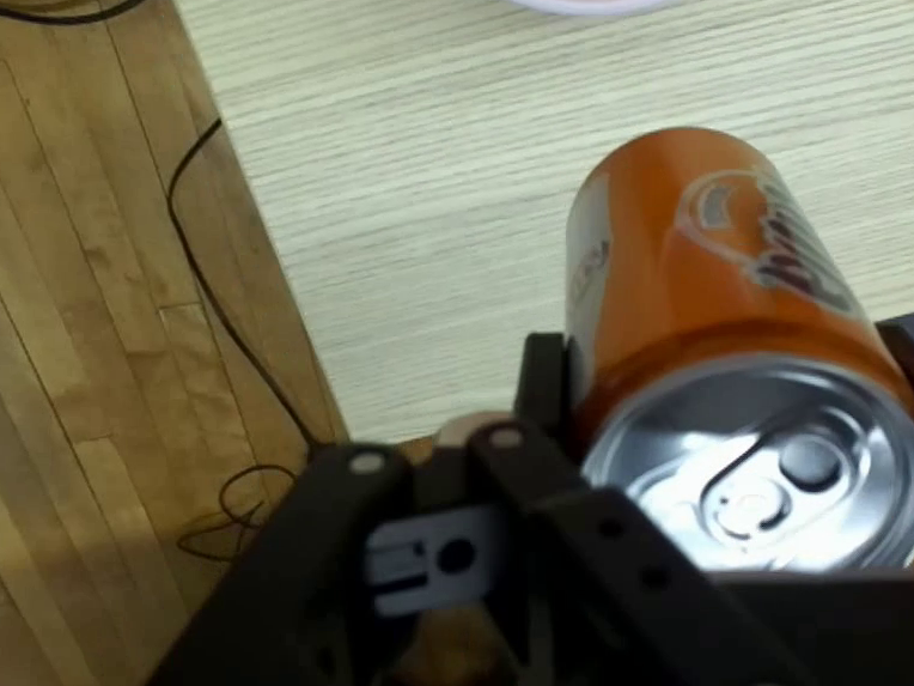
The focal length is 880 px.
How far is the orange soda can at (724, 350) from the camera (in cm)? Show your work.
Real size ≈ 4.9 cm
Endpoints: (568, 361), (881, 341)
Apparent size = √((881 − 568)² + (361 − 341)²) = 314 px
Distance from the camera = focal length × real size ÷ apparent size = 880 × 4.9 ÷ 314 = 13.7 cm
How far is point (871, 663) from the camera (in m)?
0.086
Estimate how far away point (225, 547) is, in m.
1.385
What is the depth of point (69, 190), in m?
1.074
